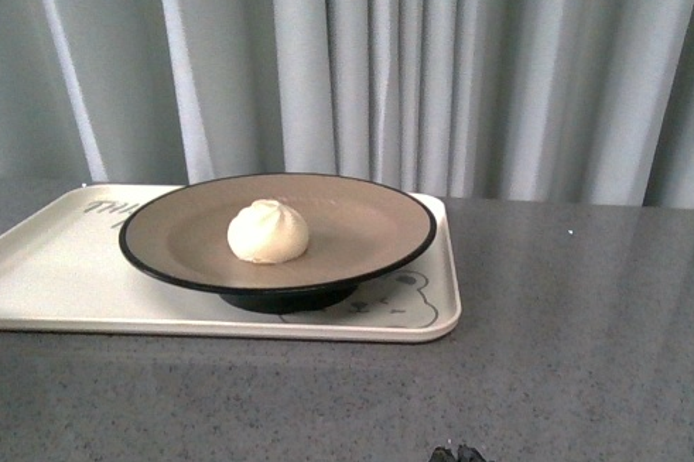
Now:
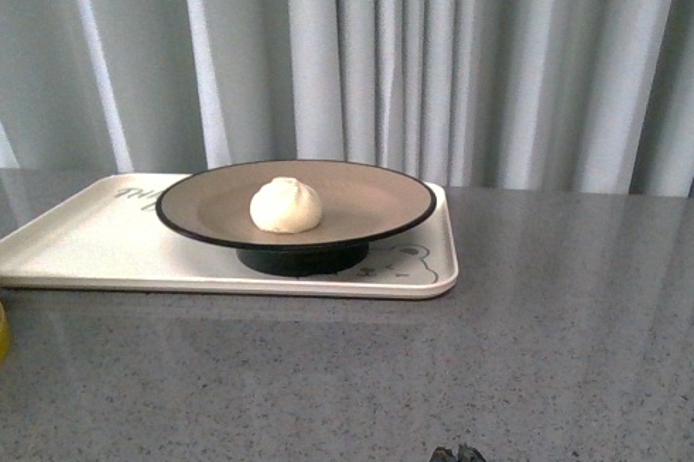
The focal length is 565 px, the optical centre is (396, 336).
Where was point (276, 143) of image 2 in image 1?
[262, 150]
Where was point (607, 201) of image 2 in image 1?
[620, 215]
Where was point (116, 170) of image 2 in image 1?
[89, 178]
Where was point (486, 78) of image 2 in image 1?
[490, 80]
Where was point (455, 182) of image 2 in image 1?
[456, 193]
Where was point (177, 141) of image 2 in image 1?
[155, 147]
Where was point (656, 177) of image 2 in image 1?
[673, 186]
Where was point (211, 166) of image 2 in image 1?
[191, 175]
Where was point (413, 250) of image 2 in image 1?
[410, 279]
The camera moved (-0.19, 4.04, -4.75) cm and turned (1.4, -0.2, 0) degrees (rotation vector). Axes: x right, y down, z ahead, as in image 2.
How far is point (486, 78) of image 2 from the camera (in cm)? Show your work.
Match in image 1: (490, 80)
Lens distortion: small
Without the rotation = (490, 80) rotated by (-1.4, 0.2, 0) degrees = (491, 96)
Disparity in y = 96 - 78 = 18 px
Pixels from centre = 96 - 336 = -240 px
Depth = (focal length * move down - pixels from centre * move ahead) / disparity = (565 * 4.04 - (-240) * (-4.75)) / 18 = (2282.6 - 1140) / 18 = 1142.6 / 18 = 63.5 cm
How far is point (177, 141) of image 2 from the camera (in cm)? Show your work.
Match in image 1: (155, 147)
Lens distortion: small
Without the rotation = (155, 147) rotated by (-1.4, 0.2, 0) degrees = (159, 162)
Disparity in y = 162 - 141 = 21 px
Pixels from centre = 162 - 336 = -174 px
Depth = (focal length * move down - pixels from centre * move ahead) / disparity = (565 * 4.04 - (-174) * (-4.75)) / 21 = (2282.6 - 826.5) / 21 = 1456.1 / 21 = 69.3 cm
